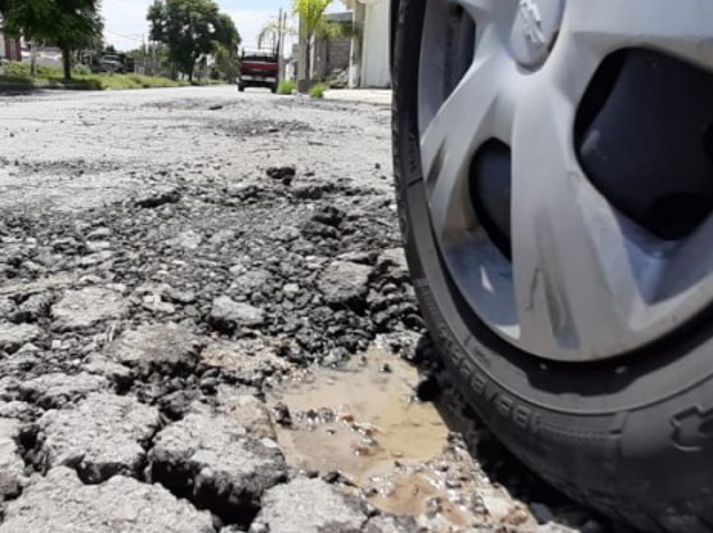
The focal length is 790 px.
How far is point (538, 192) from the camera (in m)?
0.473
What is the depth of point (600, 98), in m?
0.462
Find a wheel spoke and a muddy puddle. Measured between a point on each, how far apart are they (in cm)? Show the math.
Wheel spoke: at (566, 245), depth ≈ 44.6 cm
Muddy puddle: at (384, 441), depth ≈ 56.9 cm
Gap in the image plane ≈ 16.5 cm
Depth gap = 56.9 - 44.6 = 12.3 cm
Total distance = sqrt(gap in the image plane^2 + depth gap^2) = sqrt(16.5^2 + 12.3^2) = 20.6 cm
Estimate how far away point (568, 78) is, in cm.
46.8
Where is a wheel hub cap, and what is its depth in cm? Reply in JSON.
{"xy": [537, 22], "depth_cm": 49.5}
